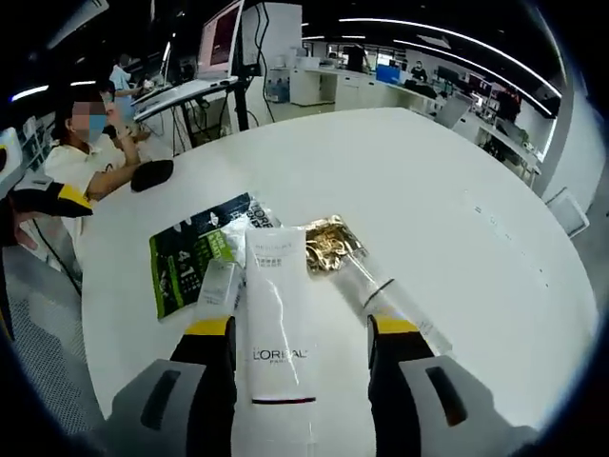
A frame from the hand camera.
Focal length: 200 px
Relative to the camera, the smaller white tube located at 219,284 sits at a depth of 14 cm.
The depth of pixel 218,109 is 179 cm.
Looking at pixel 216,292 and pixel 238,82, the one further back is pixel 238,82.
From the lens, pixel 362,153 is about 35 cm away.
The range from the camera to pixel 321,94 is 310 cm.
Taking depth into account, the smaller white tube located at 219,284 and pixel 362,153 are 34 cm apart.
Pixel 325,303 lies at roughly 17 cm from the camera.
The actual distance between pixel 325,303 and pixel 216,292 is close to 9 cm.
